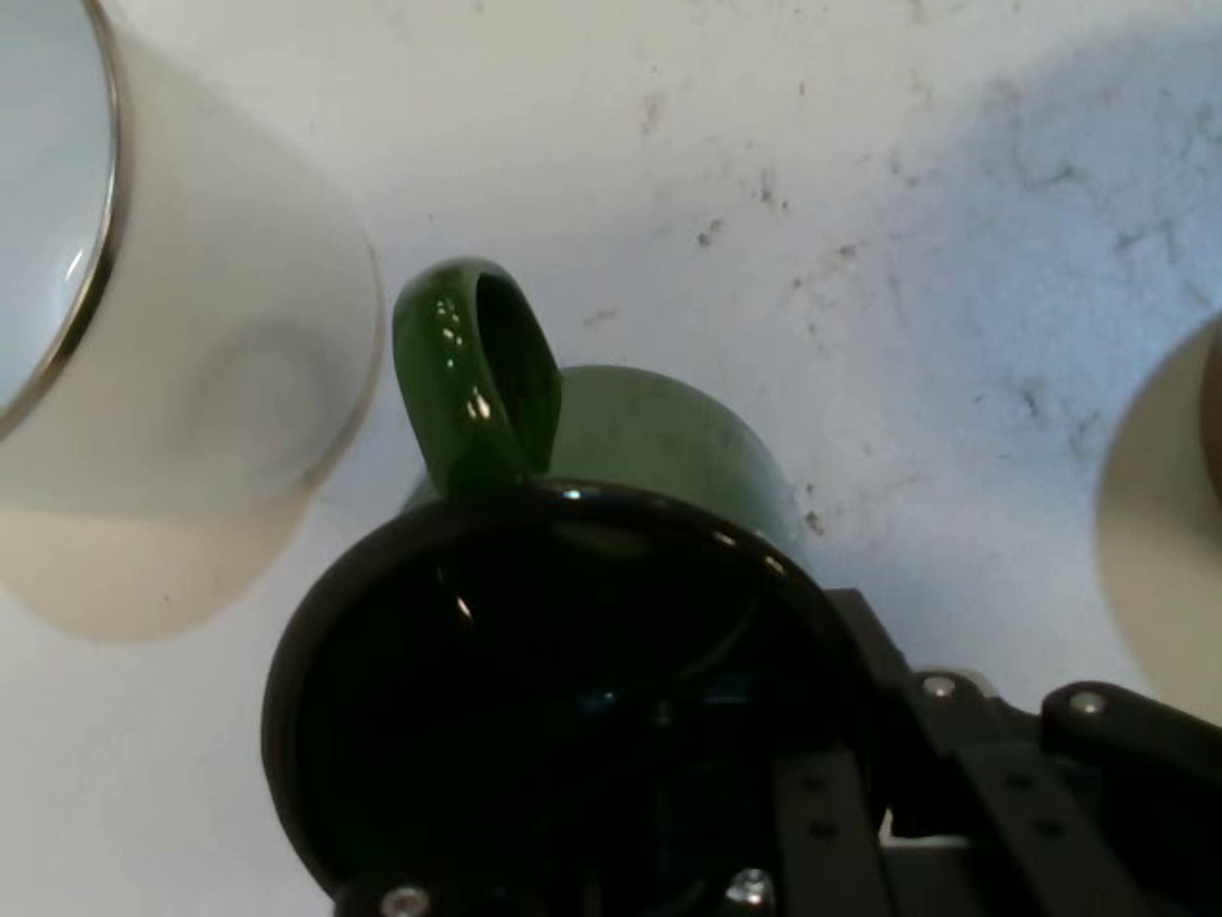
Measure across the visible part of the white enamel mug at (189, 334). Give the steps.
Physical size ~ 9.5 cm
Edge pixels: (189, 77), (189, 511)
Size in the image = 511 - 77 = 434 px
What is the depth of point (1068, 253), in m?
0.238
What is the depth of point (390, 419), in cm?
28.0
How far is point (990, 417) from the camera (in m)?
0.239
